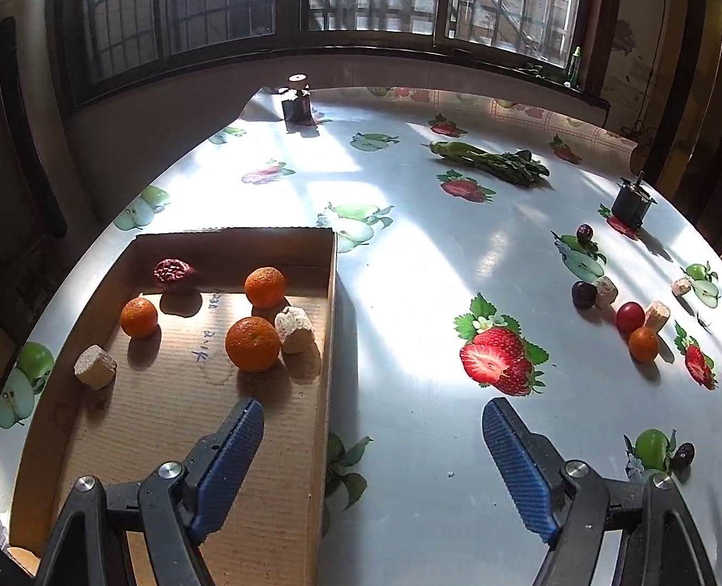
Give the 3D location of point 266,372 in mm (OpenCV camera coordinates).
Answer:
(-64, 53, 212)

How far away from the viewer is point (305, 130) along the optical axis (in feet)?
1.823

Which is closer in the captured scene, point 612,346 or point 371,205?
point 612,346

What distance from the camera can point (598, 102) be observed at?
971 millimetres

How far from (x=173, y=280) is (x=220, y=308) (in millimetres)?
49

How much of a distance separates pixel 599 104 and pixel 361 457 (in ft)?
5.236

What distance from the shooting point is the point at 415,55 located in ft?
3.321

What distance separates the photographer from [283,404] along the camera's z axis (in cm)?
19.7

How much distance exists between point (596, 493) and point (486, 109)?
715mm

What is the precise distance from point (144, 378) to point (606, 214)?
2.013 ft

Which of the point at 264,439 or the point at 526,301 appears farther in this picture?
the point at 526,301

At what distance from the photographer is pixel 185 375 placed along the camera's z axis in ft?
0.672

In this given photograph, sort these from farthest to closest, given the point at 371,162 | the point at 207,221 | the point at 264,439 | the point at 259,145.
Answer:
the point at 259,145, the point at 371,162, the point at 207,221, the point at 264,439

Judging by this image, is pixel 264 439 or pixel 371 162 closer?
pixel 264 439

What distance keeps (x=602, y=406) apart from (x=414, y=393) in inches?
6.00

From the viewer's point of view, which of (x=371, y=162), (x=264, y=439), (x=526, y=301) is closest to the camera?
(x=264, y=439)

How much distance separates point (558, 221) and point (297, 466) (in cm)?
40.8

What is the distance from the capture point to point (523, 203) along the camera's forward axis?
0.393 metres

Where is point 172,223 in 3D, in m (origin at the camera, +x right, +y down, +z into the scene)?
(-0.225, -0.086, 0.342)

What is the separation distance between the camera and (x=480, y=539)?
0.138m

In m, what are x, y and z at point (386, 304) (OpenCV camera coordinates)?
(0.020, 0.009, 0.261)

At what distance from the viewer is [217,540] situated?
0.434ft

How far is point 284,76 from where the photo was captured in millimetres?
1110
